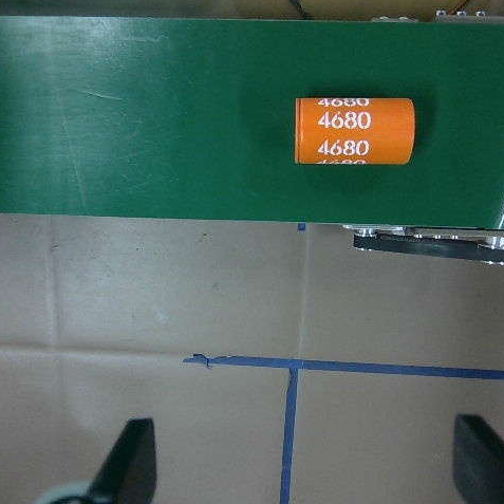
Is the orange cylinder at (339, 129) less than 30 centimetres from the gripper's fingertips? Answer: yes
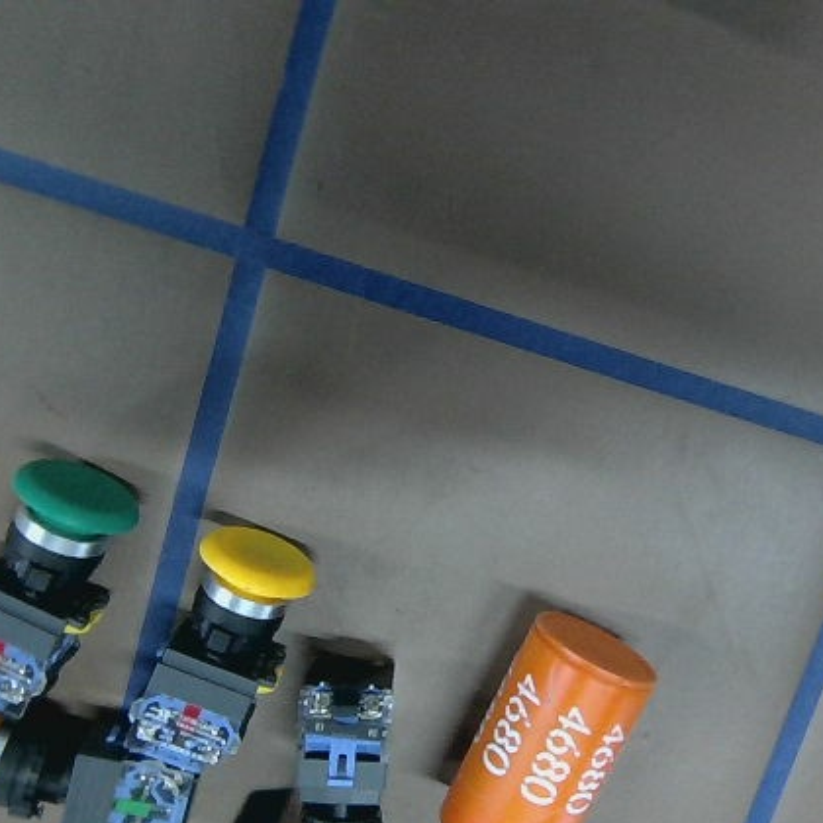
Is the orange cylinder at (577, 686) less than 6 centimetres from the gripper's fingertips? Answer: no
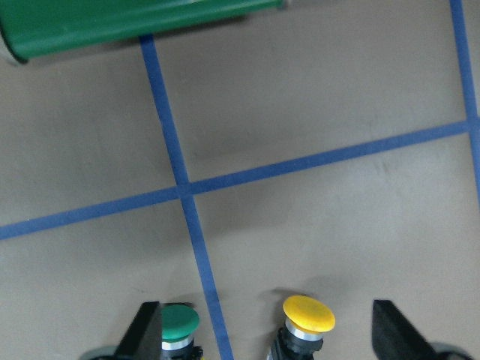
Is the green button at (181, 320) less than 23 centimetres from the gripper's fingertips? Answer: yes
